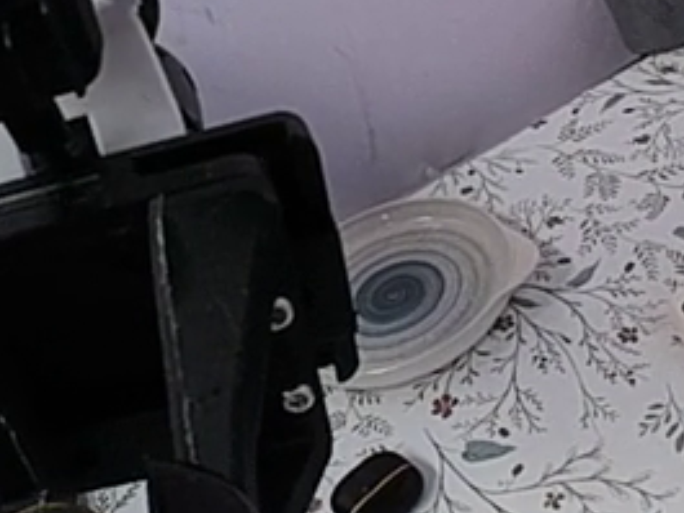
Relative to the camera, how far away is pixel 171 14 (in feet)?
2.238

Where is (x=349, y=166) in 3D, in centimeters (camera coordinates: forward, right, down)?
(80.8, 0.7, -8.3)

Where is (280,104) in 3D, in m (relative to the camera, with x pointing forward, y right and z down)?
(0.754, -0.053, -0.132)

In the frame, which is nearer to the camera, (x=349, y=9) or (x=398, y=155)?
(x=349, y=9)

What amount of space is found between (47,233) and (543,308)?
0.478 meters

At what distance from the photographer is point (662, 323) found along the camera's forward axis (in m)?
0.539

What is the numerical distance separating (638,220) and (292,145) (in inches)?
19.61

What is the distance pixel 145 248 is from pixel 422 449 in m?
0.408

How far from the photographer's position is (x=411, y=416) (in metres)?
0.565

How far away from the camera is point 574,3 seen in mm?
814

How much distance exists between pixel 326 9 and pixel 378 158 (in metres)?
0.154

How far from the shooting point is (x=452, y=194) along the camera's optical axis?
732mm

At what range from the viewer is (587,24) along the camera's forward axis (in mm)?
830

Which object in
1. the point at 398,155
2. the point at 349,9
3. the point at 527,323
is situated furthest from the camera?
the point at 398,155

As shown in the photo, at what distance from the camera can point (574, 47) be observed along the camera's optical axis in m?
0.837

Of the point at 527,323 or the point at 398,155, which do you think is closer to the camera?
the point at 527,323

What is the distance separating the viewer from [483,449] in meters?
0.521

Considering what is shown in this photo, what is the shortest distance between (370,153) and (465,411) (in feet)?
1.075

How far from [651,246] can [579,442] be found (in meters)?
0.170

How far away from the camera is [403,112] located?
80.2 centimetres

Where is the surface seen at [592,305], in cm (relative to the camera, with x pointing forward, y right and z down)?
(57.6, 16.8, 3.3)

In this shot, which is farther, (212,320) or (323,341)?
(323,341)

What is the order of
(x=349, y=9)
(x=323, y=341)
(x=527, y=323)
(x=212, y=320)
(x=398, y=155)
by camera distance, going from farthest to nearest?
(x=398, y=155) → (x=349, y=9) → (x=527, y=323) → (x=323, y=341) → (x=212, y=320)
